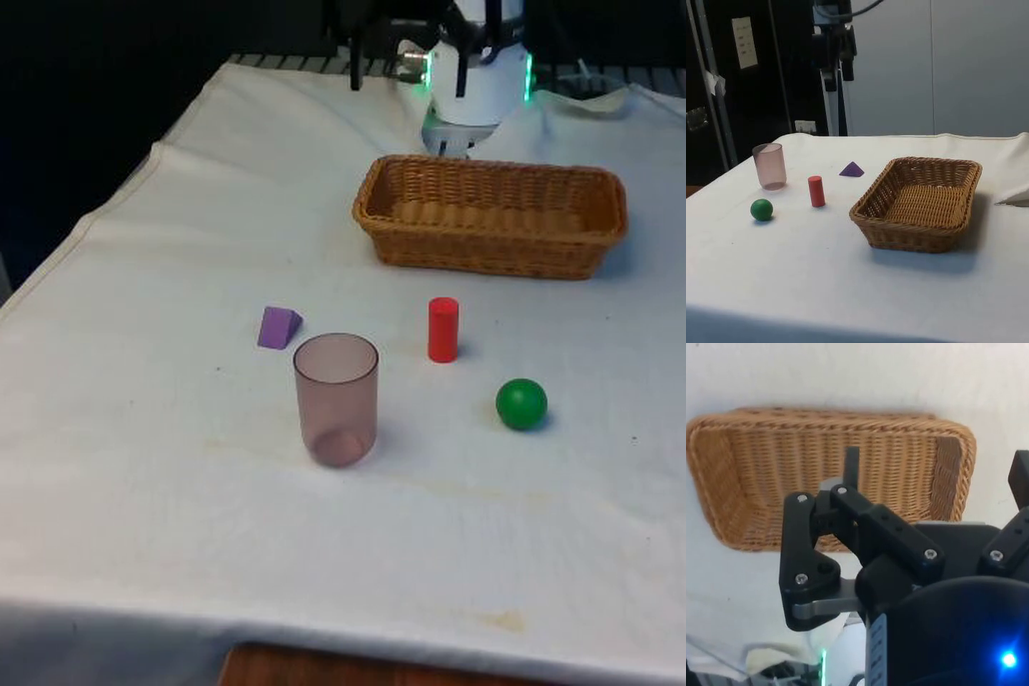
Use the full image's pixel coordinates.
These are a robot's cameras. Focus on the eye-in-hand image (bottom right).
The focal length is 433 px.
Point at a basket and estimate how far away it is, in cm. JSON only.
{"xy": [735, 486], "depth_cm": 52.3}
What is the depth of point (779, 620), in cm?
73.4
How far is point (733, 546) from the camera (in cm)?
53.6
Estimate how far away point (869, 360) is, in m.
0.444
